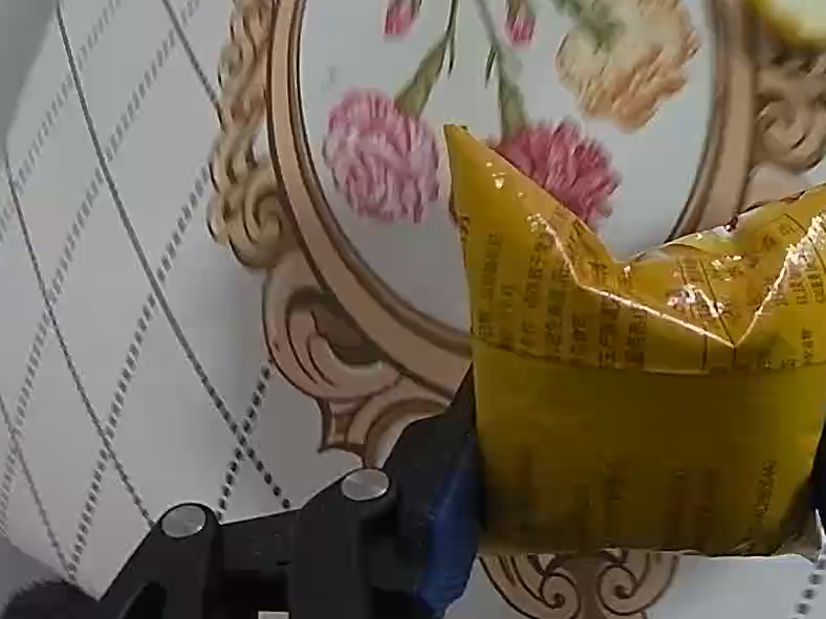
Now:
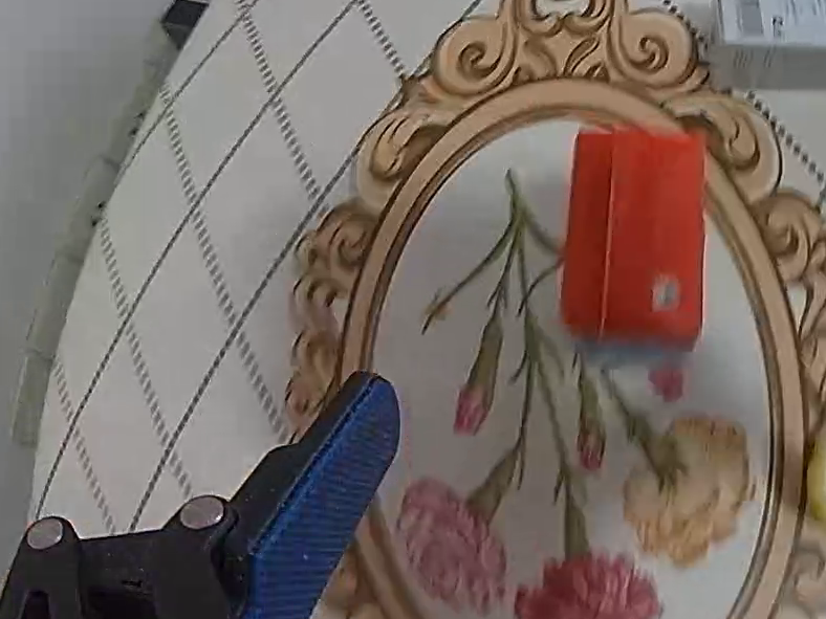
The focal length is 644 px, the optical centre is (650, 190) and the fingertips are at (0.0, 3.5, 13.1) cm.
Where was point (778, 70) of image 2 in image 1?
out of view
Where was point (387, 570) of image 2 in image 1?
[312, 201]
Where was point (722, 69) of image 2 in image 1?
out of view
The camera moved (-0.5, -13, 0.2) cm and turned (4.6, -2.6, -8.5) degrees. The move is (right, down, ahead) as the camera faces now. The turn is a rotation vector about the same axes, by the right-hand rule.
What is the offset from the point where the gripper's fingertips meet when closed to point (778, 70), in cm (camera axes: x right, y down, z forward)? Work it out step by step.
Same point in image 1: out of view, so can't triangulate
Estimated depth ~ 24.3 cm
Right of the camera ~ 4.9 cm
Down from the camera ~ -4.7 cm
From the fingertips = (right, down, depth) - fingertips = (4.9, -4.7, 24.3) - (0.0, 3.5, 13.1) = (4.9, -8.2, 11.2) cm
Would closing now pinch that exact spot? no
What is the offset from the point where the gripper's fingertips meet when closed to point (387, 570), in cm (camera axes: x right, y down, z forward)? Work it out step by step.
Same point in image 1: (312, 201)
Lens distortion: too large to triangulate
Estimated depth ~ 18.4 cm
Right of the camera ~ -9.3 cm
Down from the camera ~ 13.4 cm
From the fingertips = (right, down, depth) - fingertips = (-9.3, 13.4, 18.4) - (0.0, 3.5, 13.1) = (-9.3, 9.9, 5.3) cm
Would closing now pinch that exact spot? no
